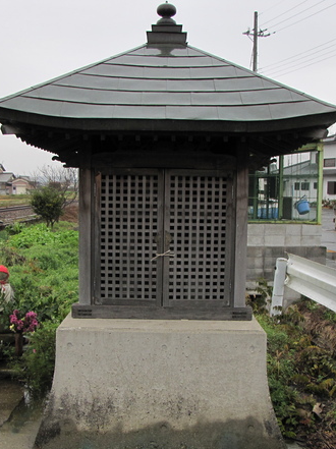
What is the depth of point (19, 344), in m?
6.125
